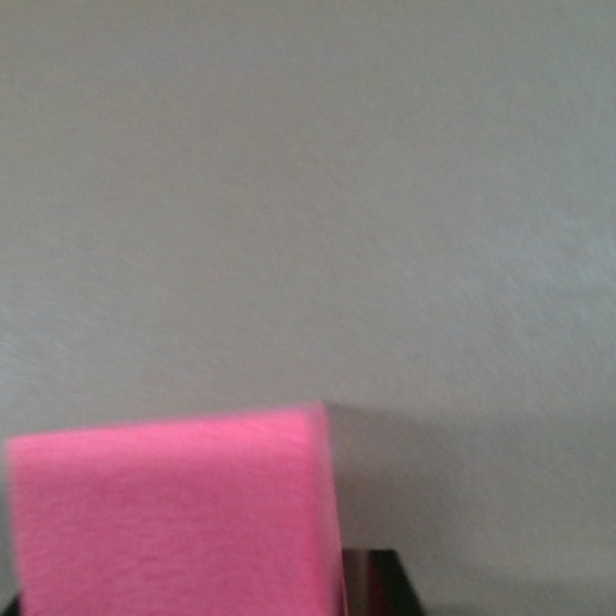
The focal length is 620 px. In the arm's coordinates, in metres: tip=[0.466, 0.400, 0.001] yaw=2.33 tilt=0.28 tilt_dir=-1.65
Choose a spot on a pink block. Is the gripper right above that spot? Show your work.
Pink block: pixel (177, 545)
Spot straight below the gripper: (223, 569)
Gap right in the picture: about 0.002 m
Gap up in the picture: about 0.016 m
Picture right, in the arm's axes = (cos(yaw), sin(yaw)) = (cos(2.33), sin(2.33)) = (-0.688, 0.725)
Picture up, in the arm's axes = (-sin(yaw), cos(yaw)) = (-0.725, -0.688)
Move = gap right * picture right + gap up * picture up = 0.002 * (-0.688, 0.725) + 0.016 * (-0.725, -0.688) = (-0.013, -0.010) m
Target = tip + move = (0.466, 0.400) + (-0.013, -0.010) = (0.453, 0.390) m
Length of the move = sqrt((-0.013)^2 + (-0.010)^2) = 0.016 m
Lined up (within 0.02 m)? 0.016 < 0.02, so yes
